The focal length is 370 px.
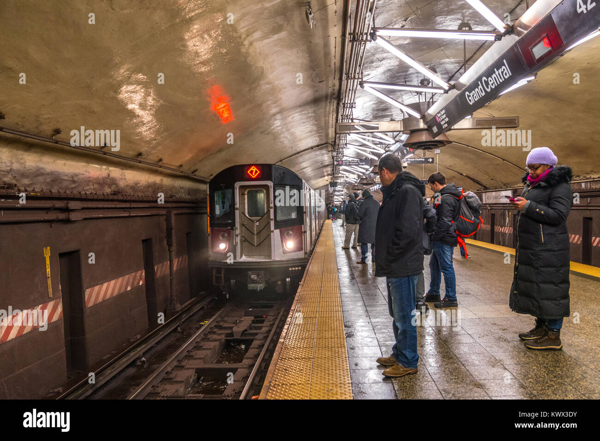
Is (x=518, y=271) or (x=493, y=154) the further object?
(x=493, y=154)

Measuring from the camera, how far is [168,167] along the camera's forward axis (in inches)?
341

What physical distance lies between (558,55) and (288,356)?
4120 mm

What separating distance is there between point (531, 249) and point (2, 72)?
5.42 metres

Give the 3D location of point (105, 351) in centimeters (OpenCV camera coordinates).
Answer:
(-333, 224, 638)

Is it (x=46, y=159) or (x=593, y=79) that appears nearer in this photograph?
(x=46, y=159)

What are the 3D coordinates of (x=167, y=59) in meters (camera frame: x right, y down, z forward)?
(-1.71, -2.07, 4.81)

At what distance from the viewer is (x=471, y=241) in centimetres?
1450

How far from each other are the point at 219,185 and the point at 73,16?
219 inches

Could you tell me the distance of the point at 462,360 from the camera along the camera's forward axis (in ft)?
11.9

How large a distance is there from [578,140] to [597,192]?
1.47m

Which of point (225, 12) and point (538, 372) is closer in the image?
point (538, 372)

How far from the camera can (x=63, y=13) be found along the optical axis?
342cm

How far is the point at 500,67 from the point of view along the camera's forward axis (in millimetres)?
4855

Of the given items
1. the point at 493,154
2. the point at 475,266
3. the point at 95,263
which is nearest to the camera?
the point at 95,263

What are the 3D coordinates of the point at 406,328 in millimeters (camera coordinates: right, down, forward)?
(925, 935, 3236)

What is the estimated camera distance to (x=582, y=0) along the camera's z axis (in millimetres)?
3150

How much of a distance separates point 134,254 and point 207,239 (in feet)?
15.6

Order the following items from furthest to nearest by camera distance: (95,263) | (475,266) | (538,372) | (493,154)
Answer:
1. (493,154)
2. (475,266)
3. (95,263)
4. (538,372)

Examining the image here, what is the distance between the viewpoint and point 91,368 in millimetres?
5836

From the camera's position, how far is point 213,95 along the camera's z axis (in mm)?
6309

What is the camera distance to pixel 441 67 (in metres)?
8.26

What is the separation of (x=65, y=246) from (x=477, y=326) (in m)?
5.83
